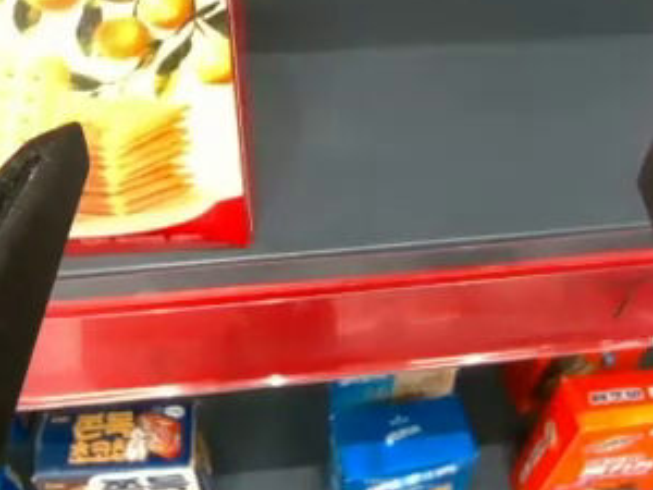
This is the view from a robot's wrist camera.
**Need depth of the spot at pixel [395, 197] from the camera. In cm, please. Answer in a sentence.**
It's 27.6 centimetres away.

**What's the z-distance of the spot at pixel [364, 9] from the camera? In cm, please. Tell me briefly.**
Estimated at 35.6 centimetres.

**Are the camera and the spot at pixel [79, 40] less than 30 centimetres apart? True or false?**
True.

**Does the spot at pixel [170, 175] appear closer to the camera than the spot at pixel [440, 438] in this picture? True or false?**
True.

